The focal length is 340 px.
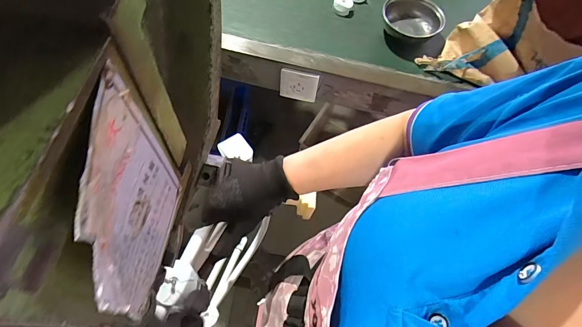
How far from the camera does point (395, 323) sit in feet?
0.64

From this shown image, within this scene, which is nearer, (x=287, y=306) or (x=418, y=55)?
(x=287, y=306)

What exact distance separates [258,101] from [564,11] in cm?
111.7

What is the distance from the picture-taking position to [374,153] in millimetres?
411

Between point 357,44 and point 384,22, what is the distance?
3.52 inches

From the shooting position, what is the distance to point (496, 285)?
0.588 feet

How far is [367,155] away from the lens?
412 mm

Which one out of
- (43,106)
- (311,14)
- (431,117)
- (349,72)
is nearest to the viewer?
(43,106)

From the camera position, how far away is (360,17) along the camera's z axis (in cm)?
87.1

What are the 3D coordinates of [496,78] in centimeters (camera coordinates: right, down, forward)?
(44.9, -18.7, 75.4)

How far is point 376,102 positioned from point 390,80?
61mm

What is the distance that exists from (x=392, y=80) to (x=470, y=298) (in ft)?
2.06

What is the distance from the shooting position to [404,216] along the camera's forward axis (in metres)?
0.24

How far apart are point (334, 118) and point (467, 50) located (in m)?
1.04

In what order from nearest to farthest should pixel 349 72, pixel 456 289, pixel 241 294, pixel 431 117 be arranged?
pixel 456 289 < pixel 431 117 < pixel 349 72 < pixel 241 294

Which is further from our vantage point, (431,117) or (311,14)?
(311,14)

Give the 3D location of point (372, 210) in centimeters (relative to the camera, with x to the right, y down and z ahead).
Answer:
(6.1, 3.5, 25.5)

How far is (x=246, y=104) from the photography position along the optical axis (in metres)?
1.57

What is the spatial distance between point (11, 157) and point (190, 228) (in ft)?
1.10

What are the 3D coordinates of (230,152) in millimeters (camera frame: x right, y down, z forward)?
(-82, -16, 452)

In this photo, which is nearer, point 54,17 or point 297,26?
point 54,17

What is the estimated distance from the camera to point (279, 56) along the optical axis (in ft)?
2.49

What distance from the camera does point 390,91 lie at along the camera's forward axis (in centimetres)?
75.5
